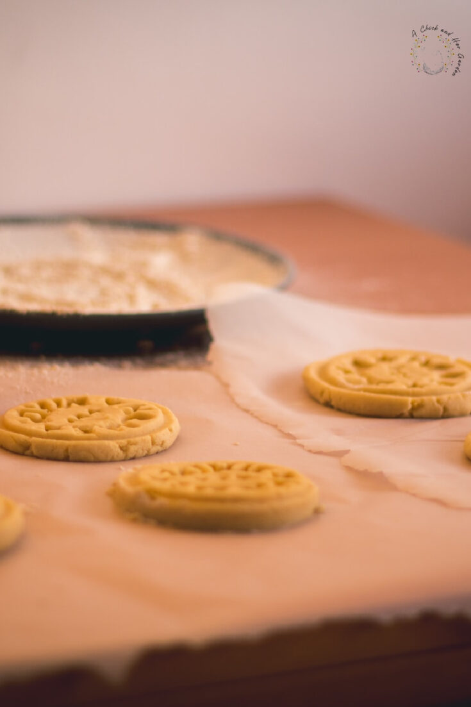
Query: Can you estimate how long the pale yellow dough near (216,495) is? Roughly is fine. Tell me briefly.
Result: The actual length of the pale yellow dough near (216,495) is close to 7 cm.
